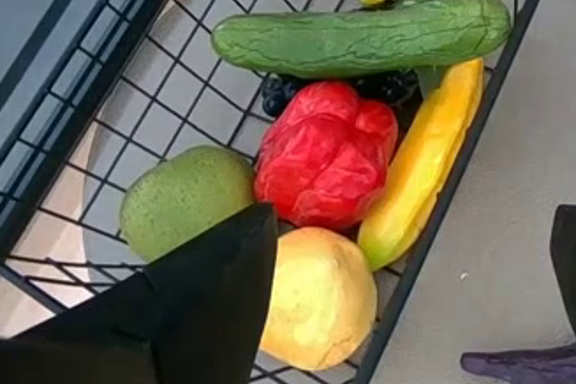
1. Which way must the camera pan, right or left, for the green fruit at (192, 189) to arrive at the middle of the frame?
Left.
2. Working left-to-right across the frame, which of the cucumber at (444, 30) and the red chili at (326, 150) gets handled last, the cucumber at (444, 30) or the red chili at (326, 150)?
The cucumber.
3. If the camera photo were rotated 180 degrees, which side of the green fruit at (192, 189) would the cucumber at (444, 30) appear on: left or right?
Left.
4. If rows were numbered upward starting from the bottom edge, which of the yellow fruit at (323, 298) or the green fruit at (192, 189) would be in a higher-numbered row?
The green fruit.
